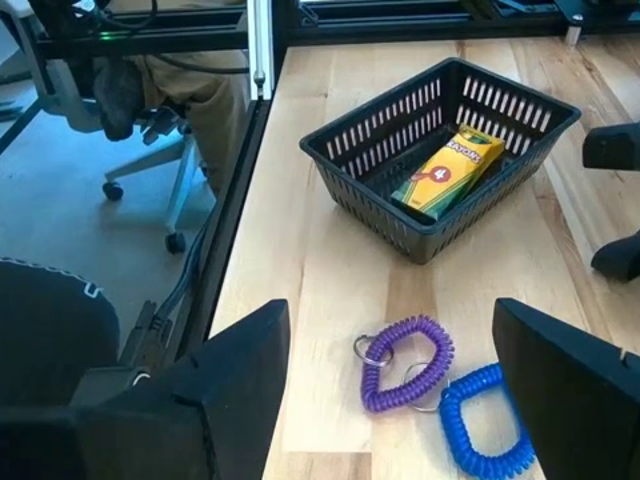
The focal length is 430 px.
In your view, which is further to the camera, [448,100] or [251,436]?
[448,100]

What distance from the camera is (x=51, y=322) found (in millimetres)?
610

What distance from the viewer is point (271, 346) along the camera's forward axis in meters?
0.087

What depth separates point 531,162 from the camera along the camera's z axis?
0.265 metres

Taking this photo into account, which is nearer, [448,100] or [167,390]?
[167,390]

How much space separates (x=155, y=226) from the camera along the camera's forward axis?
4.961 feet

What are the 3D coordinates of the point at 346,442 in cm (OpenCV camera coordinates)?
(1.3, 9.8, 20.8)

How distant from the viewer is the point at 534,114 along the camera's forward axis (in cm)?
29.1

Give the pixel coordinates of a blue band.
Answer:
[484,416]

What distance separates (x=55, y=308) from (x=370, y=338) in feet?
1.775

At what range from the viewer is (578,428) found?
0.069m

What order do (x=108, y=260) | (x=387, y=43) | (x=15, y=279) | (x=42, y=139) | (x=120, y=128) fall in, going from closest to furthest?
(x=387, y=43) → (x=15, y=279) → (x=120, y=128) → (x=108, y=260) → (x=42, y=139)

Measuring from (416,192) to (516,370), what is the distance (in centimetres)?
21.4

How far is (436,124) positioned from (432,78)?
0.038 meters

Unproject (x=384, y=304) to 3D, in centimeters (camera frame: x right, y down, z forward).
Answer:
(3.9, 3.9, 25.6)

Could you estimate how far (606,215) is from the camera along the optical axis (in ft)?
0.913

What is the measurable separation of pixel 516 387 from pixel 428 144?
28.0 centimetres

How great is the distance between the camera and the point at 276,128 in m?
0.388
